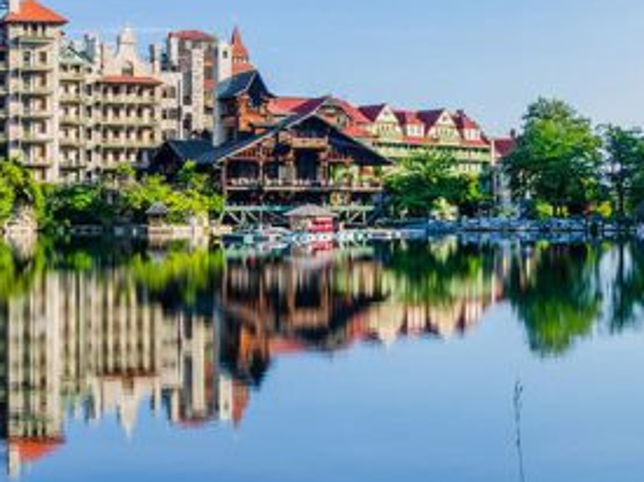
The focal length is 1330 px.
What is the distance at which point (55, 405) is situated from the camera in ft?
63.2

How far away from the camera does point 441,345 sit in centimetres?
2915

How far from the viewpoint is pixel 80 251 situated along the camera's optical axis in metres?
64.9

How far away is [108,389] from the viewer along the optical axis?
20.9 meters

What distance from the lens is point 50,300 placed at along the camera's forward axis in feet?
119

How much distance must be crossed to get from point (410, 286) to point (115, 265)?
13.4 metres

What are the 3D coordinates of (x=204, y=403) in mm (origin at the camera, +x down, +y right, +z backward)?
(2467, -1804, -20171)

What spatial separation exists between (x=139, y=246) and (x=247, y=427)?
2145 inches

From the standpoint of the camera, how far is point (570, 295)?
41.1 meters

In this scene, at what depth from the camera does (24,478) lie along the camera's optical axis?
1471 centimetres

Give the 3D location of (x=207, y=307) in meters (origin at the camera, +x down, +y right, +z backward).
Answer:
(1.82, -3.18, -36.26)

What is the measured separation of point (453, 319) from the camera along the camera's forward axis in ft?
113

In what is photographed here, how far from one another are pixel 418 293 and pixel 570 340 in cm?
1263

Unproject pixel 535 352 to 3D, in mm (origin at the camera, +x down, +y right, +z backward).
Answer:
(2192, 4048, -27655)

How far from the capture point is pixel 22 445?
16.5 m

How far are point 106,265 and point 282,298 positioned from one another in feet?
47.0
